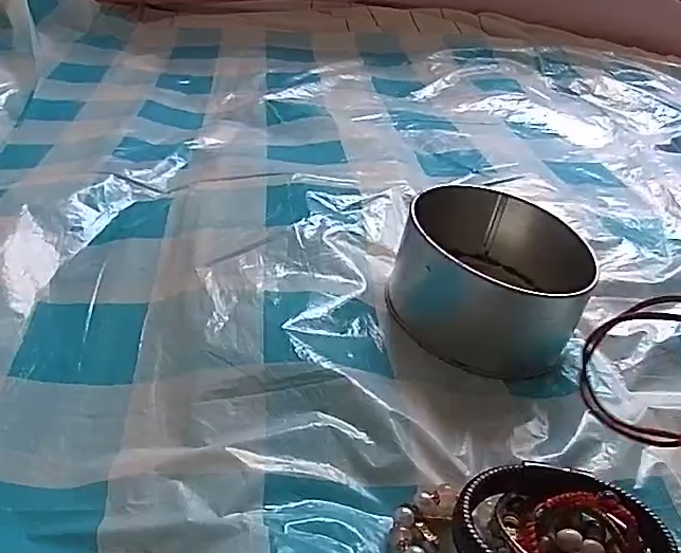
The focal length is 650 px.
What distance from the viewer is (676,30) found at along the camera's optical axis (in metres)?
0.875

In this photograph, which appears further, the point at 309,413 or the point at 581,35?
the point at 581,35

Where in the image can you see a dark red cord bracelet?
[650, 383]

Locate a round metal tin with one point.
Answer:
(492, 277)

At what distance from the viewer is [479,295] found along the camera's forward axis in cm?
27.5

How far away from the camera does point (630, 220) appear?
16.72 inches

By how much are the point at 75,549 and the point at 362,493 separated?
10.1 cm

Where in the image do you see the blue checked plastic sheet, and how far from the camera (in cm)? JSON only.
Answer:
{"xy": [143, 362], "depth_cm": 27.0}

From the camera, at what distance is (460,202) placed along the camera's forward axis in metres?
0.350

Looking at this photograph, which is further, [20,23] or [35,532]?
[20,23]

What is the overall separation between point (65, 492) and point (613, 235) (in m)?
0.356

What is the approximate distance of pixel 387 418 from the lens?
0.828 feet

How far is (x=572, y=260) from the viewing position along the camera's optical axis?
0.327 metres

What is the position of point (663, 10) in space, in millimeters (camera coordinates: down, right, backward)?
(-428, 505, -865)

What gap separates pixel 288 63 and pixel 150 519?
60.6cm

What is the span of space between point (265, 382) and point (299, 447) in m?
0.037

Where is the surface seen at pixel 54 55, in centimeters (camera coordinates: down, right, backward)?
(-25.6, -30.0, -64.4)

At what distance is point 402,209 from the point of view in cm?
40.1

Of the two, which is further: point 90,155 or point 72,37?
point 72,37

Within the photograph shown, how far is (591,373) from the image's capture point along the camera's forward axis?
0.306m
